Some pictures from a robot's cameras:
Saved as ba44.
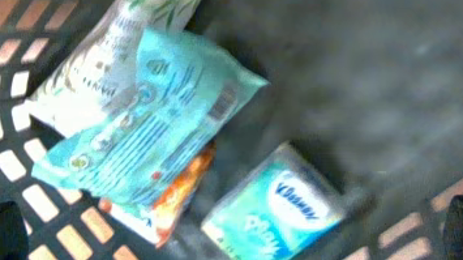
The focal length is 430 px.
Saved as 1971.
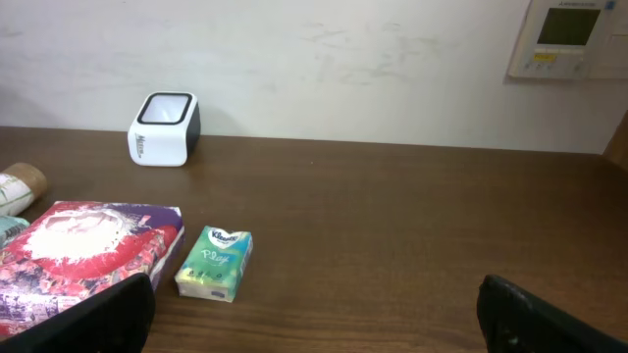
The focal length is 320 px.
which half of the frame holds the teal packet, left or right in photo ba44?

left

